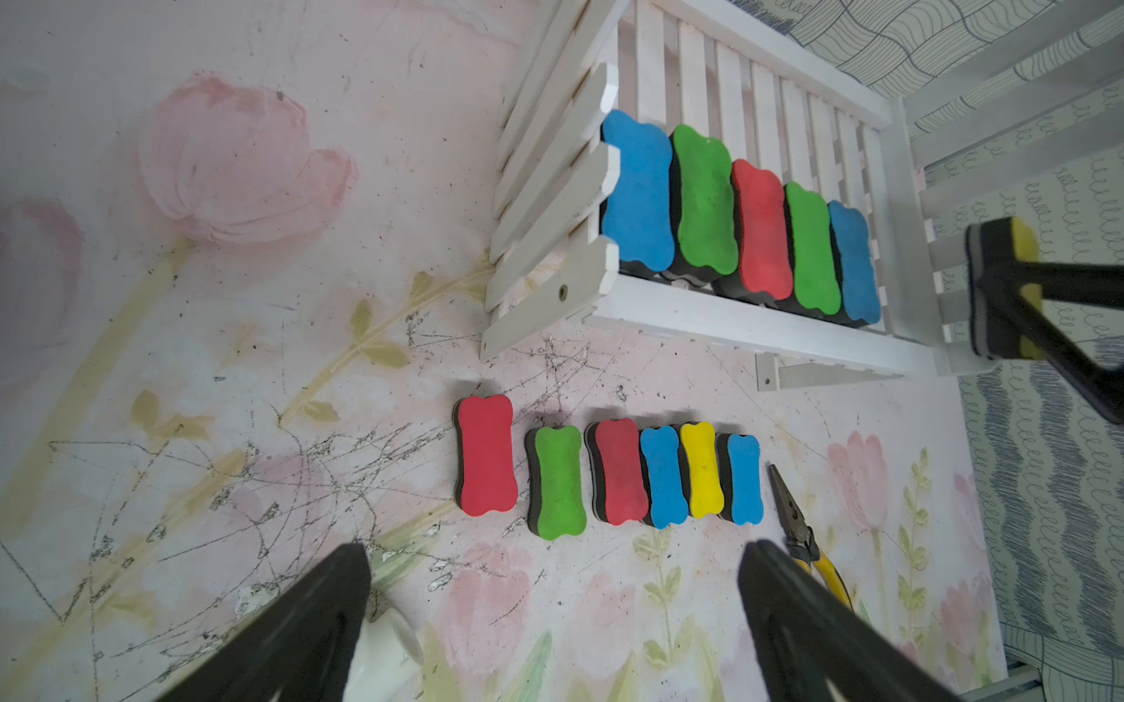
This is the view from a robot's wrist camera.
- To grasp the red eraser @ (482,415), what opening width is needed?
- Around 3.4 cm.
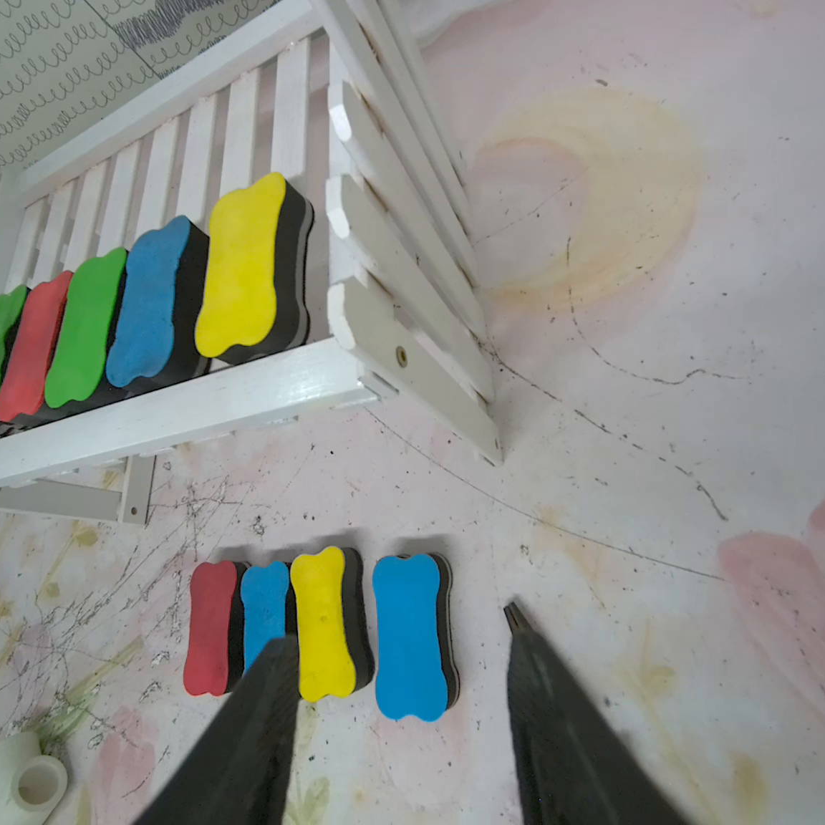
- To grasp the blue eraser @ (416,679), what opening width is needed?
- Around 3.6 cm.
